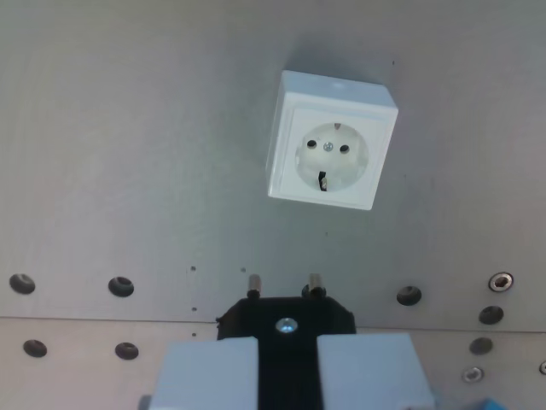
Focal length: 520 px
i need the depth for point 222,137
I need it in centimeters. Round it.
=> roughly 32 cm
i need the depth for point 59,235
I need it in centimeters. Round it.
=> roughly 36 cm
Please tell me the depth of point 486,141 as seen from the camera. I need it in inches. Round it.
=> roughly 13 in
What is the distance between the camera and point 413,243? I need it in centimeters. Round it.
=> roughly 36 cm
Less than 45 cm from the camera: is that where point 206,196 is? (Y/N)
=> Y
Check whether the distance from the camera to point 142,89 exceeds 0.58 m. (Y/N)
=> N
